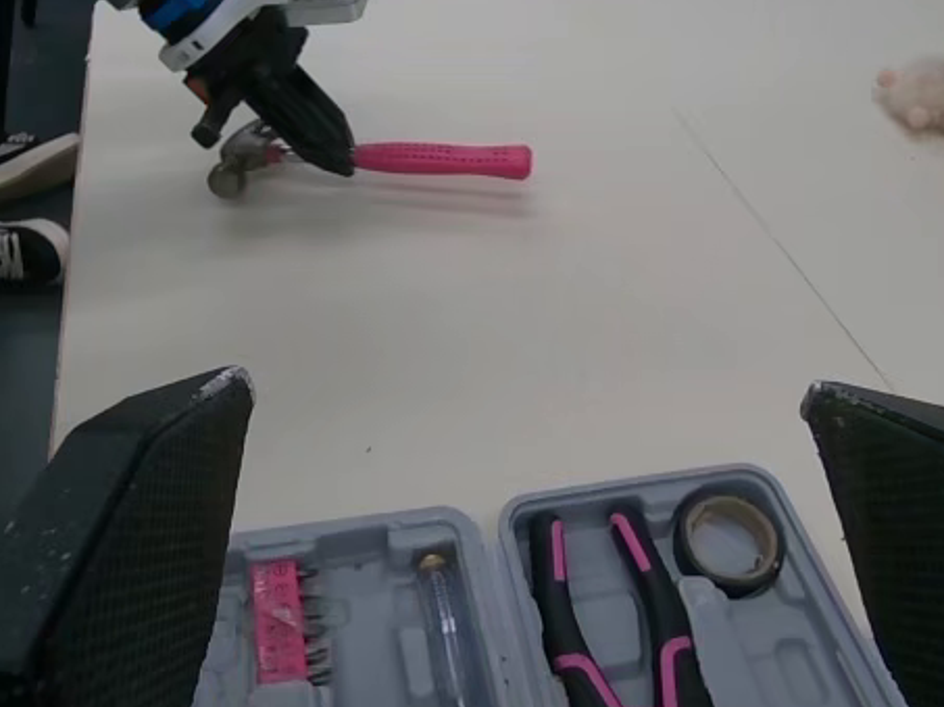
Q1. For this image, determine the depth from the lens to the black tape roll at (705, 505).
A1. ~32.6 cm

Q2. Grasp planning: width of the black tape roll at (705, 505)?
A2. ~4.2 cm

